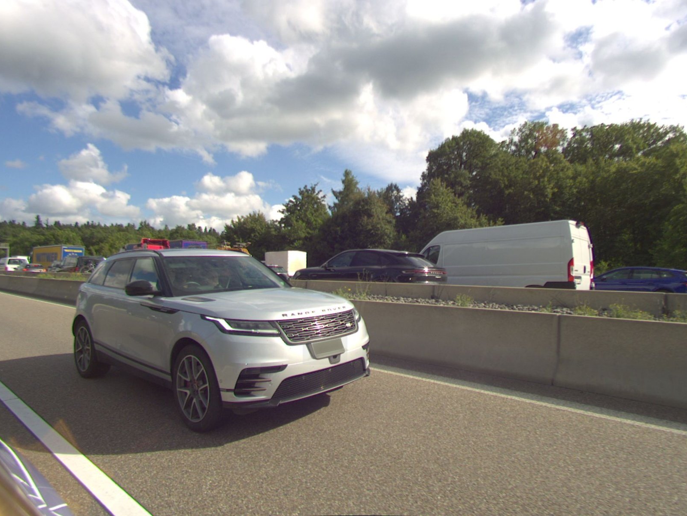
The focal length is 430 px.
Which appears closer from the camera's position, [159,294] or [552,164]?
[159,294]

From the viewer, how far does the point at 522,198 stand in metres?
45.0

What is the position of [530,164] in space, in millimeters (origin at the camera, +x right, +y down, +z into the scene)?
(19766, -9525, 44368)

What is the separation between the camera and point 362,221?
155 feet

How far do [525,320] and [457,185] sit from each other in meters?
49.7

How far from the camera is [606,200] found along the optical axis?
4226 centimetres

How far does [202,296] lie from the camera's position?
5751mm

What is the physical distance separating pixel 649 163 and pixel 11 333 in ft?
158

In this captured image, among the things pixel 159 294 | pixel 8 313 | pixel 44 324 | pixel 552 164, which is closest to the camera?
pixel 159 294

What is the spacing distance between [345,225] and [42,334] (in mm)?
39993

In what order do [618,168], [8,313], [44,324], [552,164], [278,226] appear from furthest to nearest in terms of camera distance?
[278,226] → [552,164] → [618,168] → [8,313] → [44,324]

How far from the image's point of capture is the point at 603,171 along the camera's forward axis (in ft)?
144

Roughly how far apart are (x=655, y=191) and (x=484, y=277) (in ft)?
114

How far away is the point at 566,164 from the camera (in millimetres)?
44171

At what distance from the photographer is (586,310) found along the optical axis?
5.31 m

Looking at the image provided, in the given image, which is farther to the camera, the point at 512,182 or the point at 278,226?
the point at 278,226

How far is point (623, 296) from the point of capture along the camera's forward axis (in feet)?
18.6

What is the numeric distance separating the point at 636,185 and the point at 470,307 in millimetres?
41843

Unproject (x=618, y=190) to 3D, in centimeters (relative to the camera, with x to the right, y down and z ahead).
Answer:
(2644, -631, 3989)

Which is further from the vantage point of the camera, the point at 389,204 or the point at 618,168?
the point at 389,204

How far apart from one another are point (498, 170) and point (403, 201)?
1410cm

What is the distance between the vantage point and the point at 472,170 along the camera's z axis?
192ft

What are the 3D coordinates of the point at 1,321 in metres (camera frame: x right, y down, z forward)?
(-9.35, 1.68, 12.20)
